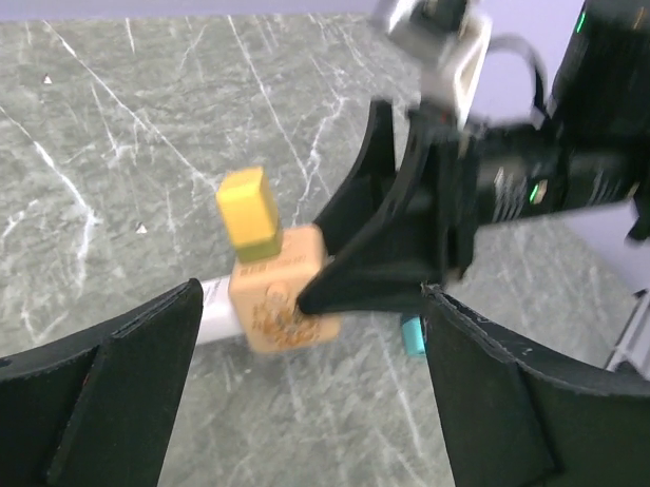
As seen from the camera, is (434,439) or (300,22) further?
(300,22)

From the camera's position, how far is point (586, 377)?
6.9 cm

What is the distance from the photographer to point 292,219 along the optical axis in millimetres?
452

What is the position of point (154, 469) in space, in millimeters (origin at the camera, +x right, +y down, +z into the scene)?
(-46, 61, 110)

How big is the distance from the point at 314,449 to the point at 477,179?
0.25 meters

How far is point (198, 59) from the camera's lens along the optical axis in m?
0.53

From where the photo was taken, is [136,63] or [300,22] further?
[300,22]

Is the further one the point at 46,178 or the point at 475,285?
the point at 475,285

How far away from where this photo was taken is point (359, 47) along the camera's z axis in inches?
28.08

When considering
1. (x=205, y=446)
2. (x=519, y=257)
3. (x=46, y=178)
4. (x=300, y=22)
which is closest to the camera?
(x=205, y=446)

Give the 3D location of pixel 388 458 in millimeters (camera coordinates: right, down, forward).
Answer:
(55, 186, 355)

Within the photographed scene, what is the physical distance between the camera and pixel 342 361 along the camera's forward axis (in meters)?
0.39

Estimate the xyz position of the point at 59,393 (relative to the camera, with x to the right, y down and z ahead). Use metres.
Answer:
(-0.046, 0.026, 0.071)

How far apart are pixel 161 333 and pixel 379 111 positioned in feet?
0.63

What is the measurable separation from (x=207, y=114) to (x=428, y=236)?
1.191ft

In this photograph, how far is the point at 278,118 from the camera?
20.85 inches

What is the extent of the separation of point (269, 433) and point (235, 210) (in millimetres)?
199

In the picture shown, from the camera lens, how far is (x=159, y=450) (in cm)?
11.4

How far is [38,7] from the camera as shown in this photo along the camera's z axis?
452 millimetres

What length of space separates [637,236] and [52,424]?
282mm

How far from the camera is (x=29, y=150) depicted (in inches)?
14.59

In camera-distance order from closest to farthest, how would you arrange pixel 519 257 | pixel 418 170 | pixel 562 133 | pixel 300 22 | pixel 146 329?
pixel 146 329 < pixel 418 170 < pixel 562 133 < pixel 519 257 < pixel 300 22

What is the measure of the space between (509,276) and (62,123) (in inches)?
21.60
